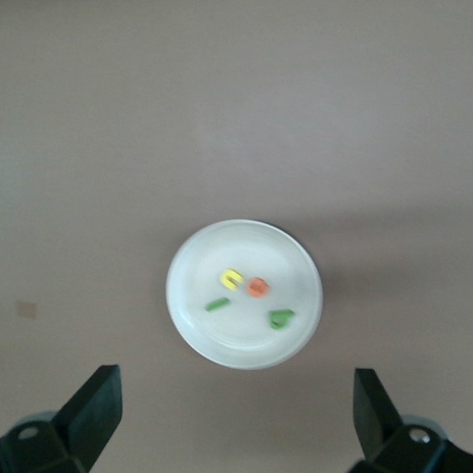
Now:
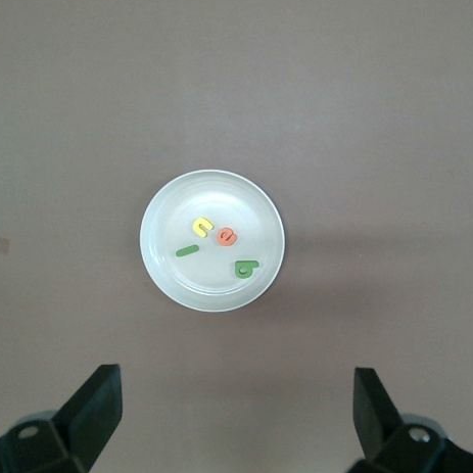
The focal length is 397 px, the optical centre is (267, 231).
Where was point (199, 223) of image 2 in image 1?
[227, 275]
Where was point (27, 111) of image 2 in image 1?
[43, 174]
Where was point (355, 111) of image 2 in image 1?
[384, 143]
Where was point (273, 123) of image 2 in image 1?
[297, 163]
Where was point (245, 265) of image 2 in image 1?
[279, 315]
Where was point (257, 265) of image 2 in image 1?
[292, 314]
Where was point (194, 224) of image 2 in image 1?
[222, 276]
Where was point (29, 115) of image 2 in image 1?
[45, 178]
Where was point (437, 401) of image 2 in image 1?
out of view
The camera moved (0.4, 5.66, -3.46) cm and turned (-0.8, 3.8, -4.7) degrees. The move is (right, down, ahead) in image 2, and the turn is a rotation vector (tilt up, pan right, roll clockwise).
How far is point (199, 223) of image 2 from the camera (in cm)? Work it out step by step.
In image 1: (227, 275)
Lens distortion: small
Corrected for the turn = (227, 275) rotated by (0.8, -3.8, 4.7) degrees = (197, 265)
Disparity in y = 265 - 223 = 42 px
Pixels from centre = 265 - 231 = 34 px
Depth = (focal length · move down - pixels from centre · move ahead) / disparity = (397 · 5.66 - 34 · (-3.46)) / 42 = (2247.02 - (-117.64)) / 42 = 2364.66 / 42 = 56.3 cm
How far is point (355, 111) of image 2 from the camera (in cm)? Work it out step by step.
In image 1: (384, 143)
Lens distortion: small
Corrected for the turn = (384, 143) rotated by (0.8, -3.8, 4.7) degrees = (363, 147)
Disparity in y = 147 - 111 = 36 px
Pixels from centre = 147 - 231 = -84 px
Depth = (focal length · move down - pixels from centre · move ahead) / disparity = (397 · 5.66 - (-84) · (-3.46)) / 36 = (2247.02 - 290.64) / 36 = 1956.38 / 36 = 54.3 cm
